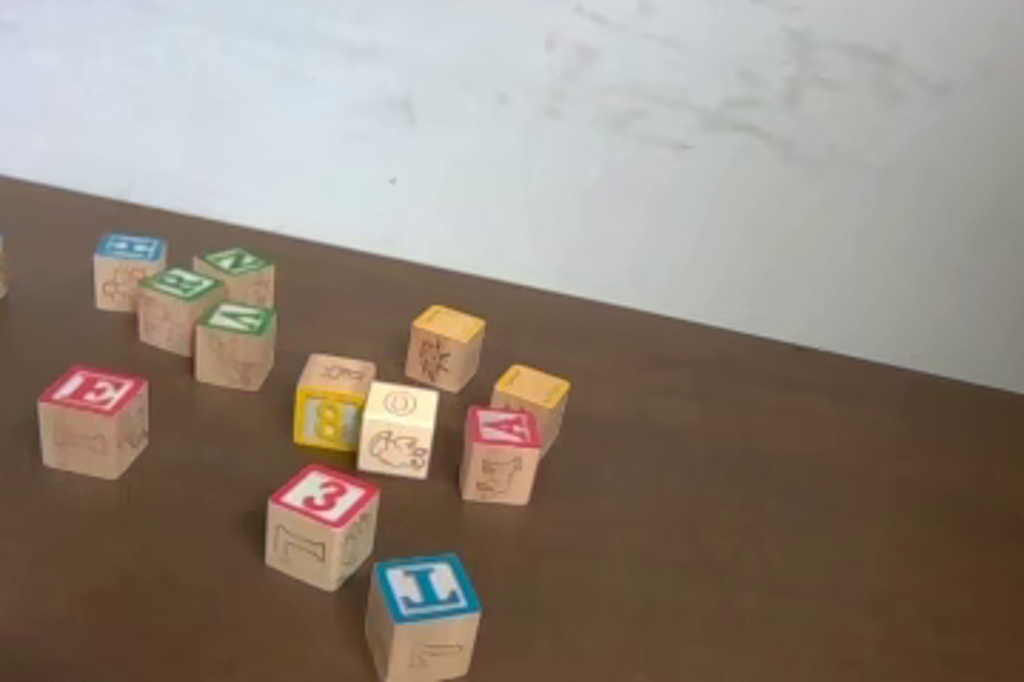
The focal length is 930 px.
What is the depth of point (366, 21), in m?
0.54
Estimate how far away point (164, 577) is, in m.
0.33
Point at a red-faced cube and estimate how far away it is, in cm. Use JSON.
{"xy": [92, 406], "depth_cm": 35.2}
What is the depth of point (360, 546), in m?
0.34
